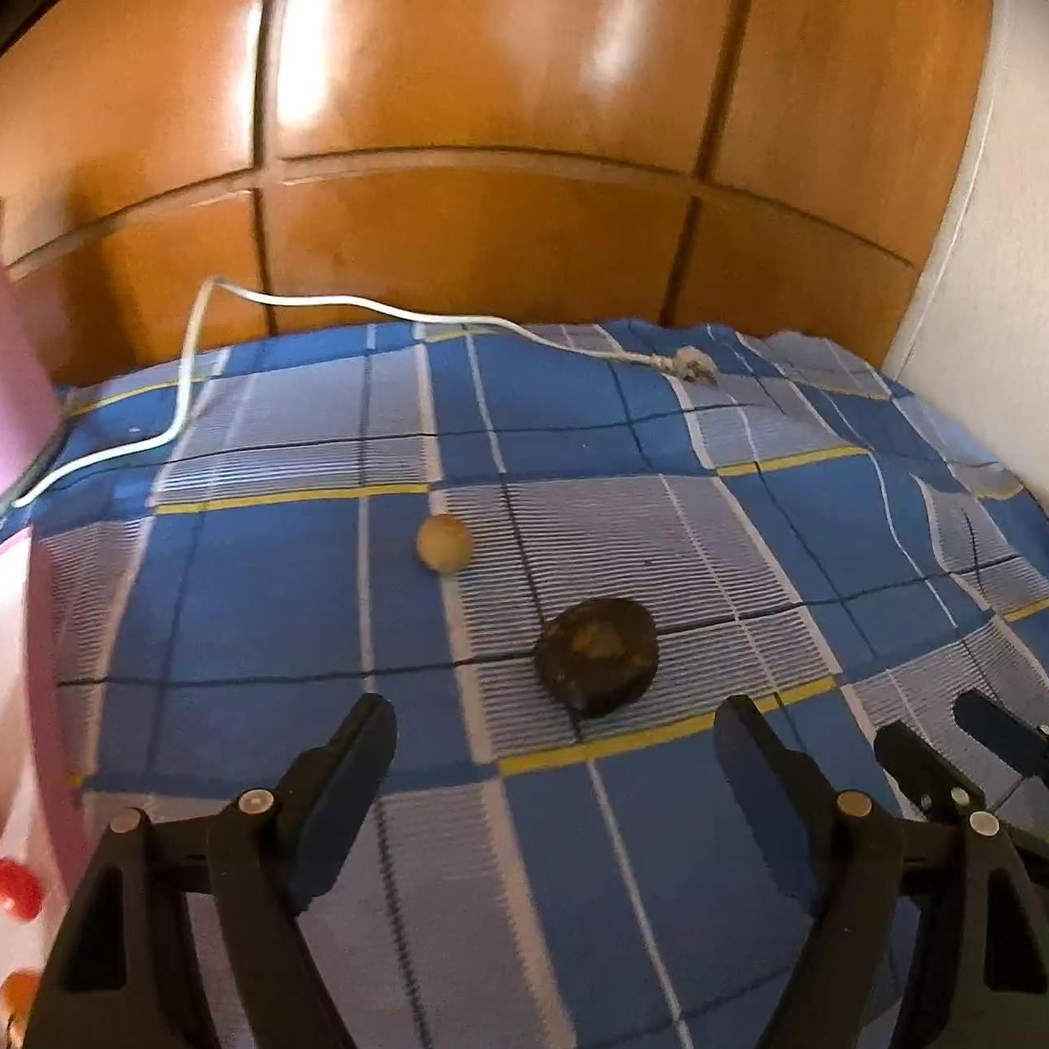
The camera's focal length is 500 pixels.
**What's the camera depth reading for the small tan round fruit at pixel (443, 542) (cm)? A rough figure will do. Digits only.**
21

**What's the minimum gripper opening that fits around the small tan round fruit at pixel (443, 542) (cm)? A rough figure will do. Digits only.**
3

